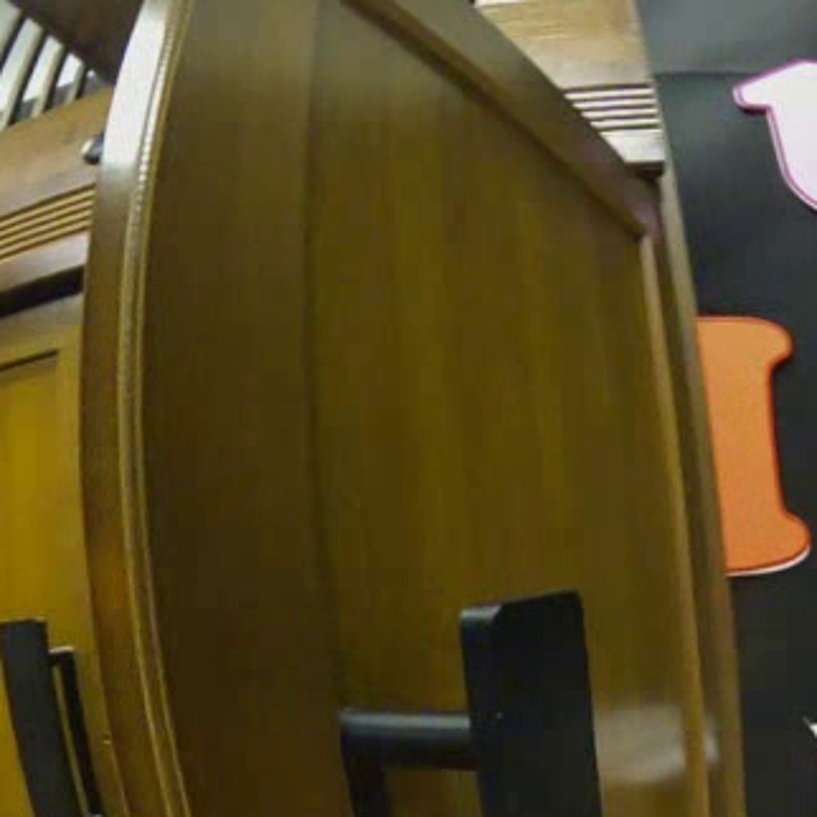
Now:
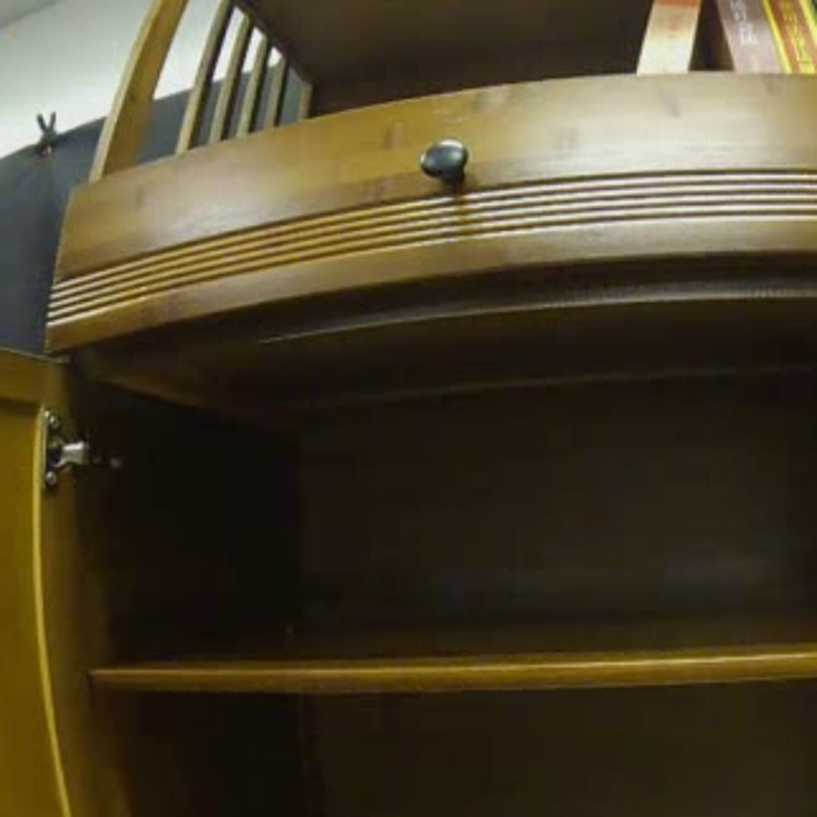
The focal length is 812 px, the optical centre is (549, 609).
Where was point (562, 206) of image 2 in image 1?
hidden
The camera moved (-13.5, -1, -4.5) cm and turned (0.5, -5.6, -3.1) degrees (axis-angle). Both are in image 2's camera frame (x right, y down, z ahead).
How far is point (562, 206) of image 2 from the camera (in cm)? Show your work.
Match in image 1: hidden, so can't triangulate
Estimated depth ≈ 41.9 cm
